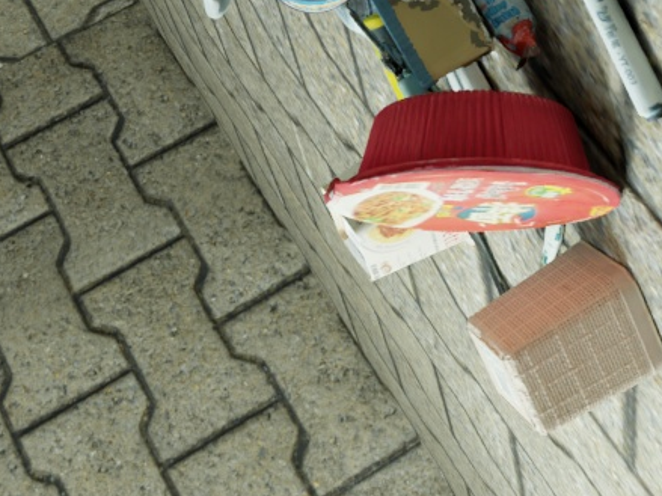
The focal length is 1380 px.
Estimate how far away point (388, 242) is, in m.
1.231
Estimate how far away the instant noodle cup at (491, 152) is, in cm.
91.7
